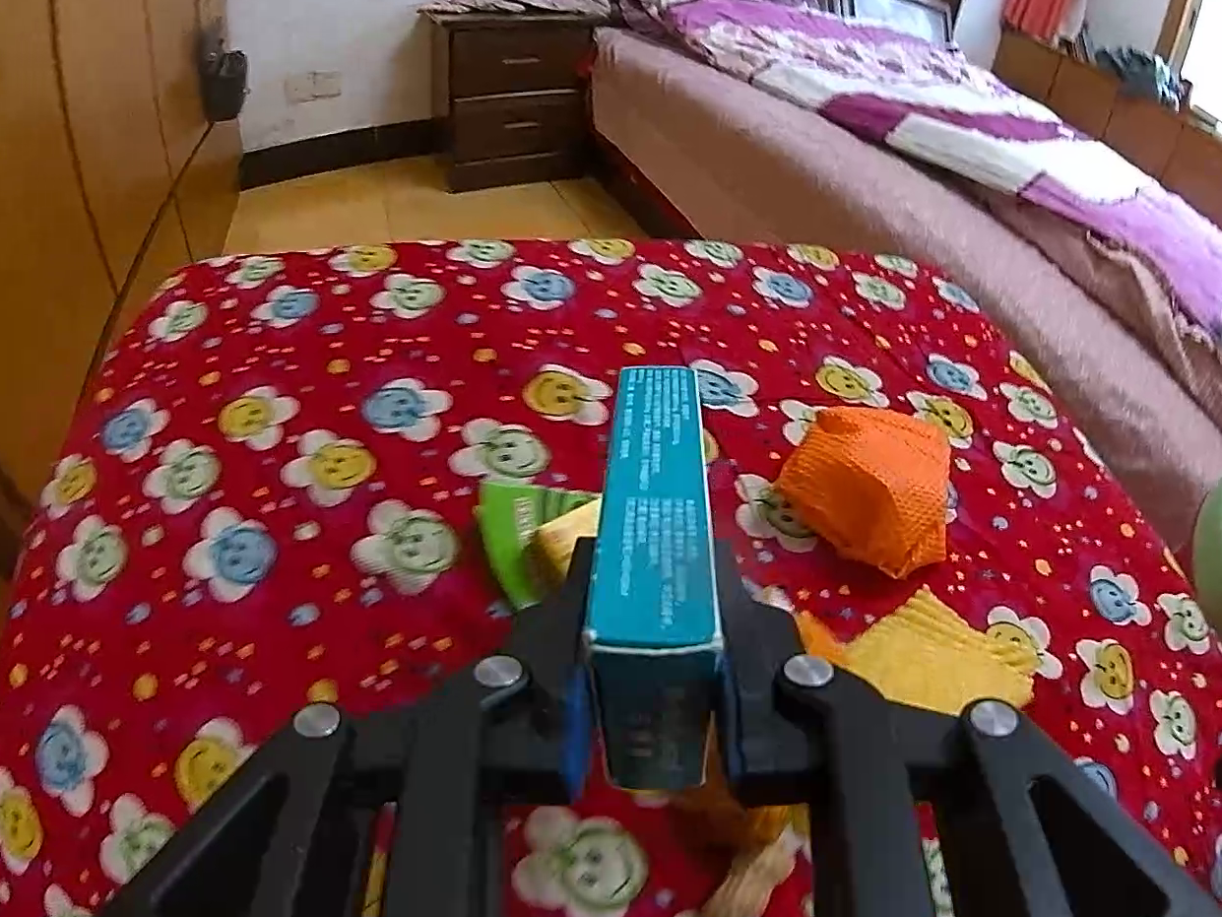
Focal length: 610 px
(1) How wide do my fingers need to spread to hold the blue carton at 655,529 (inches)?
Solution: approx. 0.8 in
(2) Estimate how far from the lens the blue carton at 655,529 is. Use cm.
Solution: approx. 9.8 cm
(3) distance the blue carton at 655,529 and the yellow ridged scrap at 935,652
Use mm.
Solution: approx. 130 mm
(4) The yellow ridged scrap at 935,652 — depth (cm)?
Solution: approx. 17.1 cm
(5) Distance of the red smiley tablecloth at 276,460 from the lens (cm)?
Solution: approx. 21.7 cm
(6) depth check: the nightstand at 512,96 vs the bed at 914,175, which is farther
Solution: the nightstand
